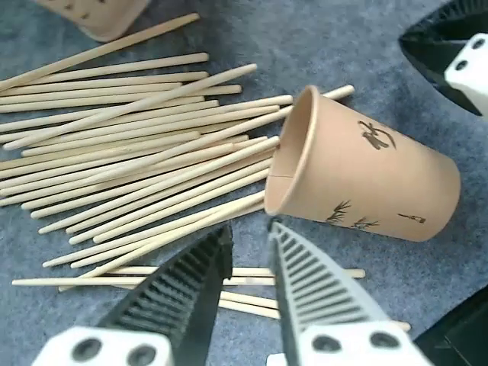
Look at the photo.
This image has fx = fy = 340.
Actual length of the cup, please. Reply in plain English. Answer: The real-world length of the cup comes to approximately 0.103 m.
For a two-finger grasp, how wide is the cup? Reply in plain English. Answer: A grasp on the cup requires a jaw opening of about 0.058 m.
